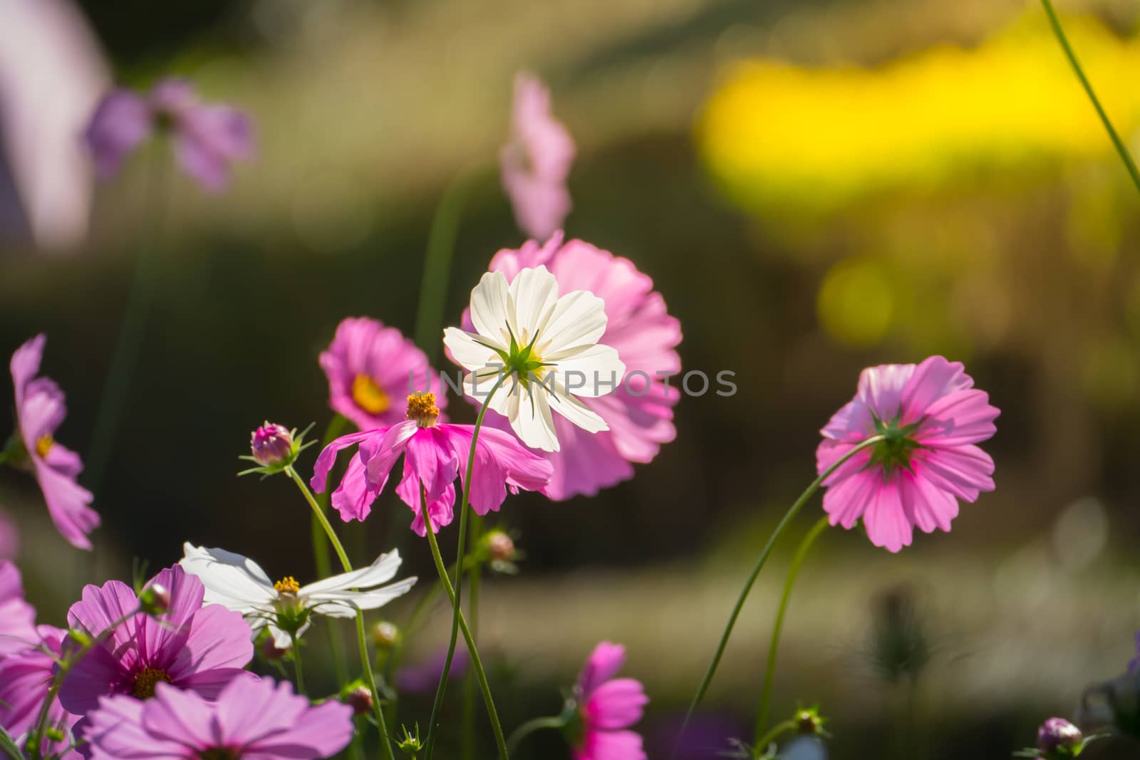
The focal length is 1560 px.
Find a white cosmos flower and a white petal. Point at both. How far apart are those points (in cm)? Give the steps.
White cosmos flower: pixel (288, 594), depth ≈ 46.3 cm
White petal: pixel (358, 577), depth ≈ 46.1 cm
Difference across the image ≈ 2.2 cm
Depth difference = 46.3 - 46.1 = 0.2 cm
Total distance = sqrt(difference across the image^2 + depth difference^2) = sqrt(2.2^2 + 0.2^2) = 2.2 cm
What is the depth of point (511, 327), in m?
0.495
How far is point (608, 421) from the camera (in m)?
0.579
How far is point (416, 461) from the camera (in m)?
0.464
